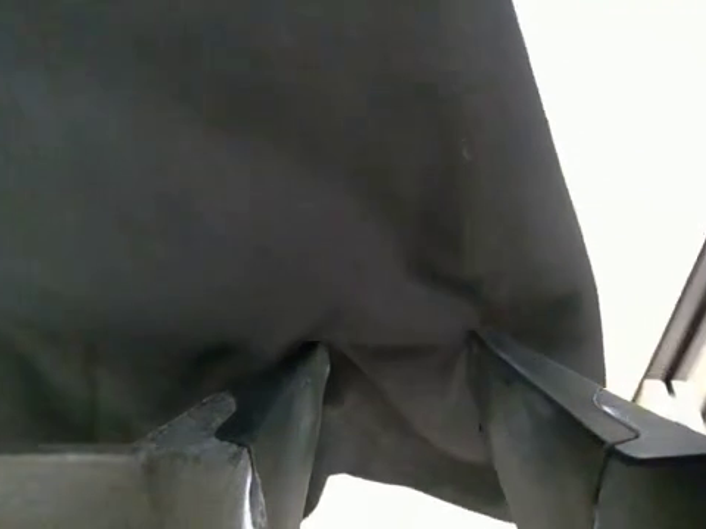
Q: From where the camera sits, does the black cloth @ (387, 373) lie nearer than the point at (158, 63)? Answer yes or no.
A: no
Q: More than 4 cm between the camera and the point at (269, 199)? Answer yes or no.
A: yes
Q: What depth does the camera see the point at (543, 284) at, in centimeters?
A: about 10.5 cm
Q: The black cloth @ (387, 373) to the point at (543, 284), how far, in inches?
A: about 1.6 in
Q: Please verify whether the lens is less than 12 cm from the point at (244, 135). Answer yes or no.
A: yes
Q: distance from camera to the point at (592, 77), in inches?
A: about 4.0 in
